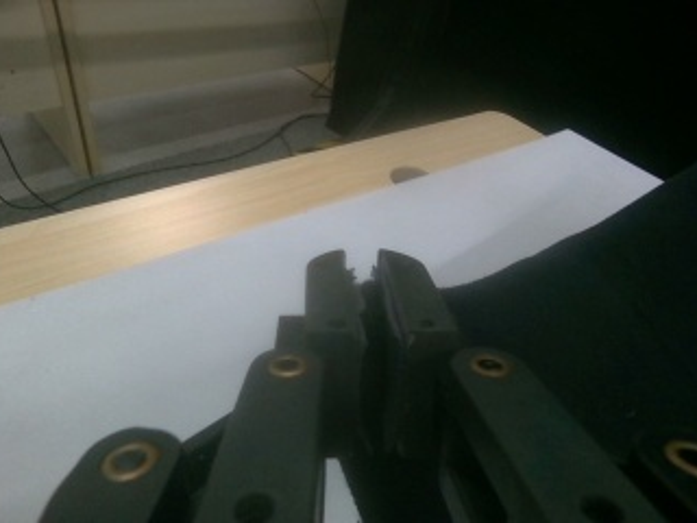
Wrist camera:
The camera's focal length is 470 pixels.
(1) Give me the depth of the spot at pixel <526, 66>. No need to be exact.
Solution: 49 inches from the camera.
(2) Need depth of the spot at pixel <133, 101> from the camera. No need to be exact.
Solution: Its depth is about 70 inches.
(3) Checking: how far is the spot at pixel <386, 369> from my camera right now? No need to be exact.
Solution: Roughly 4 inches from the viewpoint.
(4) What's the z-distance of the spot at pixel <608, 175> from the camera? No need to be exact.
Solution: Somewhere near 21 inches.
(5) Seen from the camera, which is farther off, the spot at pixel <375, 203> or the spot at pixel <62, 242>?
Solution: The spot at pixel <375, 203>, it's more distant.
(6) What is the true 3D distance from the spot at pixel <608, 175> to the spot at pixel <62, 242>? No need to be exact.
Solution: ~21 inches
